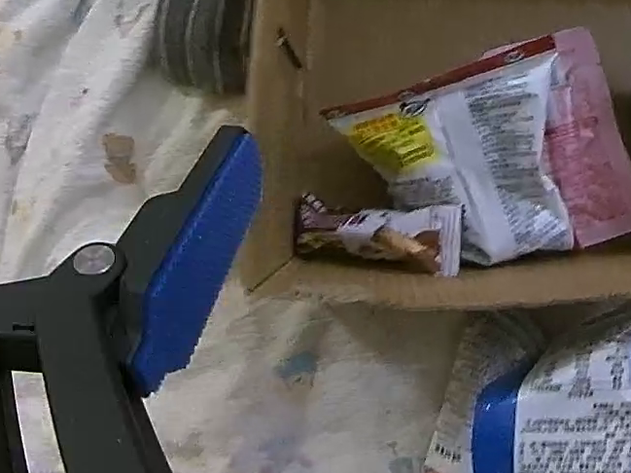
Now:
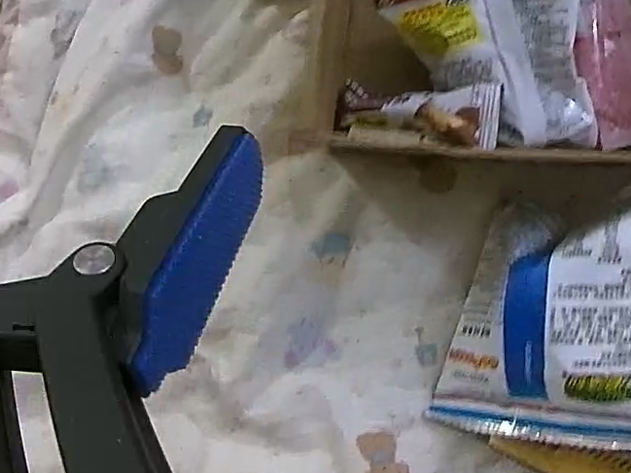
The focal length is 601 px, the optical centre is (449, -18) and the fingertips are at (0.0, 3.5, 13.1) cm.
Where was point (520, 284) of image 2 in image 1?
[487, 416]
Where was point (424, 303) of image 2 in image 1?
[396, 418]
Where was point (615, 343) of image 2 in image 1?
out of view
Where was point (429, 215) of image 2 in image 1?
[395, 336]
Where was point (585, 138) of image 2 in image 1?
[560, 243]
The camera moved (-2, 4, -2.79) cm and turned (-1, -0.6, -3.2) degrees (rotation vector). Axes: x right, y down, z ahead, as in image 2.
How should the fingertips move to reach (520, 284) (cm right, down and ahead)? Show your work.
Same point in image 1: (487, 416)
Lens distortion: too large to triangulate
Depth by eye ≈ 20.5 cm
Right of the camera ≈ 2.7 cm
Down from the camera ≈ 11.4 cm
From the fingertips = (right, down, depth) − fingertips = (2.7, 11.4, 20.5) − (0.0, 3.5, 13.1) = (2.7, 7.9, 7.4) cm
If I closed now, would that point be between the fingertips? no
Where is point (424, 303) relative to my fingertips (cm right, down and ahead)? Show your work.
Same point in image 1: (396, 418)
Lens distortion: too large to triangulate
Depth by eye ≈ 23.8 cm
Right of the camera ≈ -1.1 cm
Down from the camera ≈ 14.2 cm
From the fingertips = (right, down, depth) − fingertips = (-1.1, 14.2, 23.8) − (0.0, 3.5, 13.1) = (-1.1, 10.7, 10.7) cm
If I closed now, would that point be between the fingertips? no
